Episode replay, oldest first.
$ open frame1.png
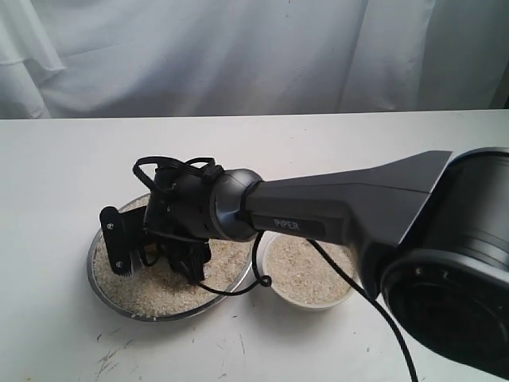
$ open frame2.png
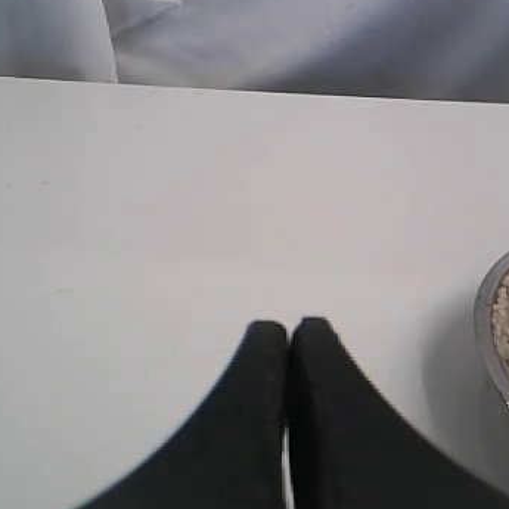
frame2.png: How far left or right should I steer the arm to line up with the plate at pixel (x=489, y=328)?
right 3.8 in
